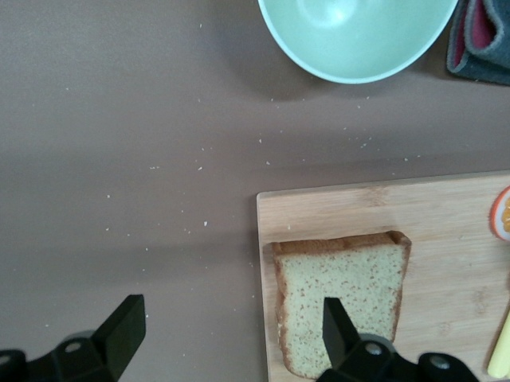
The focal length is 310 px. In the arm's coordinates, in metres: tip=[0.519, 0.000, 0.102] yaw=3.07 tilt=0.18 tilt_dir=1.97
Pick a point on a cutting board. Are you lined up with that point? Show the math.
Cutting board: at (456, 298)
Where the gripper would land: (232, 227)
Gap right in the image ≈ 0.212 m
Gap up in the image ≈ -0.081 m
Image right, in the arm's axes = (cos(yaw), sin(yaw)) = (cos(3.07), sin(3.07)) = (-0.997, 0.072)
Image up, in the arm's axes = (-sin(yaw), cos(yaw)) = (-0.072, -0.997)
Move = gap right * image right + gap up * image up = 0.212 * (-0.997, 0.072) + (-0.081) * (-0.072, -0.997) = (-0.206, 0.096) m
Target = tip + move = (0.519, 0.000) + (-0.206, 0.096) = (0.313, 0.096) m
Distance to move = sqrt((-0.206)^2 + 0.096^2) = 0.227 m
Lined up (within 0.02 m)? 0.227 >= 0.02, so no
